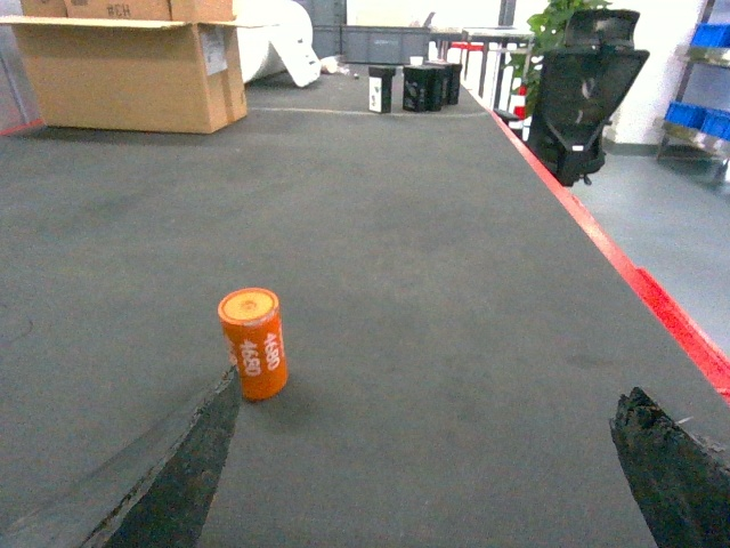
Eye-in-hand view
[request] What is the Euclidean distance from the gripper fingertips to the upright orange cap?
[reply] Distance is 26.3 centimetres.
